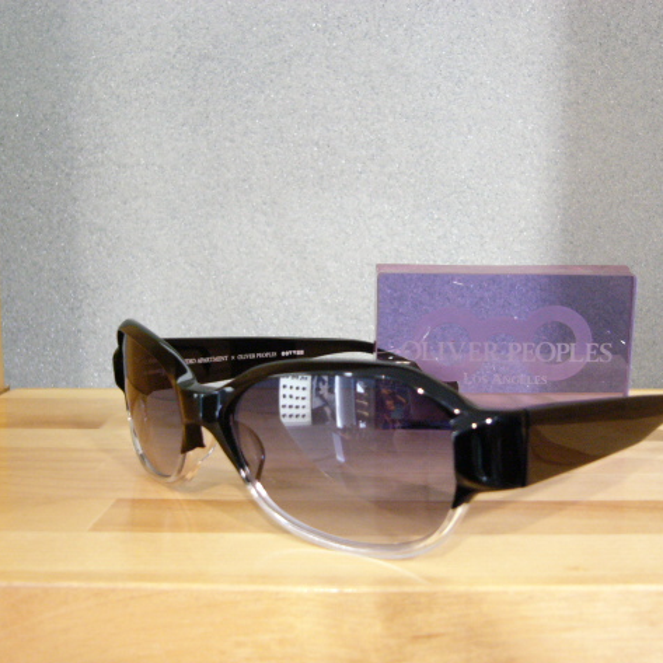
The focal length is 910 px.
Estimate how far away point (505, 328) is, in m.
0.318
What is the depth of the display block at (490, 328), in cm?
32.5
